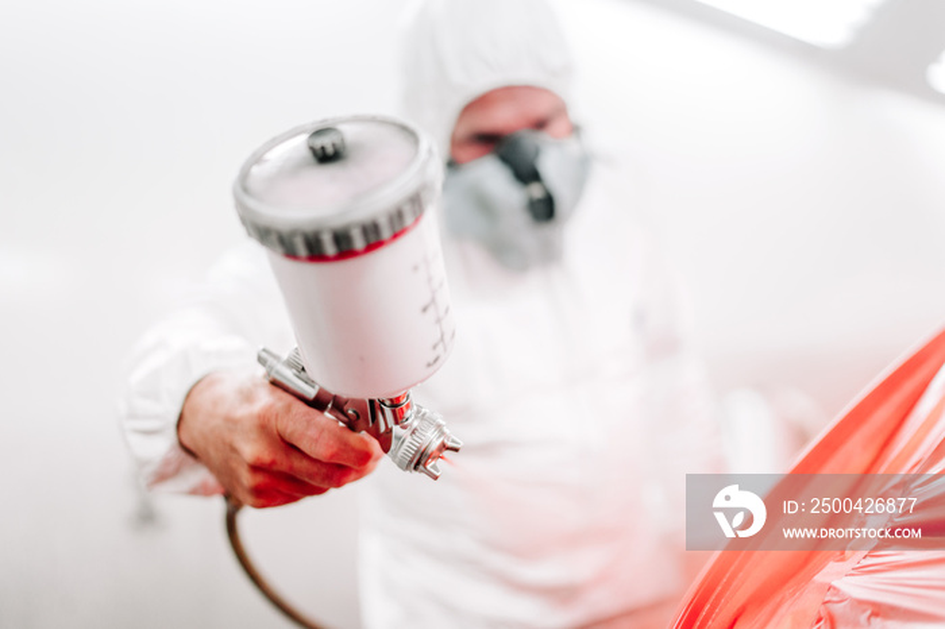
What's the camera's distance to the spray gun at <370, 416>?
44.0 cm
